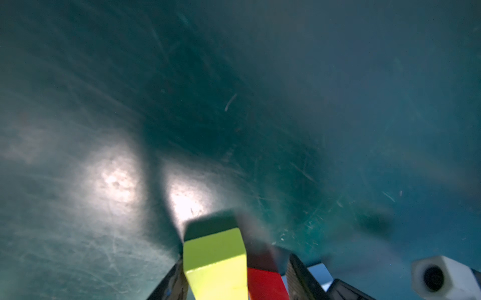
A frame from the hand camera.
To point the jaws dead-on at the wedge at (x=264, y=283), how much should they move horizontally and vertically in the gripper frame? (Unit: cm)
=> About 1.8 centimeters to the right and 3.9 centimeters down.
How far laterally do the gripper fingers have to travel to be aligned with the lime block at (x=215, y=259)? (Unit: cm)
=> I'd say 1.1 centimeters to the left.
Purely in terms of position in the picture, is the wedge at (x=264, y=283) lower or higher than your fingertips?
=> In the picture, the wedge at (x=264, y=283) appears lower than the fingertips.
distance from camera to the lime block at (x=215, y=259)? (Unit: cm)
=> It's roughly 7.9 centimeters from the lens.
